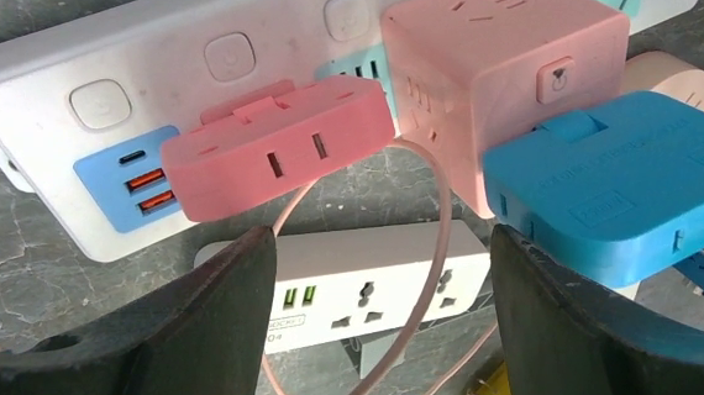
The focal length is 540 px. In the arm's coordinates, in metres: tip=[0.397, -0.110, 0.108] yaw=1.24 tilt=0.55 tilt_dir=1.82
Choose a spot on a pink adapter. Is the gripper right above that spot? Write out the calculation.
Pink adapter: at (504, 46)
Spot straight below the gripper: (273, 97)
Offset right in the image ≈ 0.050 m
Offset up in the image ≈ 0.040 m
Image right, in the arm's axes = (cos(yaw), sin(yaw)) = (cos(1.24), sin(1.24)) = (0.325, 0.946)
Image up, in the arm's axes = (-sin(yaw), cos(yaw)) = (-0.946, 0.325)
Move = offset right × image right + offset up × image up = 0.050 × (0.325, 0.946) + 0.040 × (-0.946, 0.325) = (-0.022, 0.060) m
Target = tip + move = (0.397, -0.110) + (-0.022, 0.060) = (0.375, -0.050) m
Length of the move = √((-0.022)² + 0.060²) = 0.064 m
Lined up (within 0.02 m)? 0.064 ≥ 0.02, so no
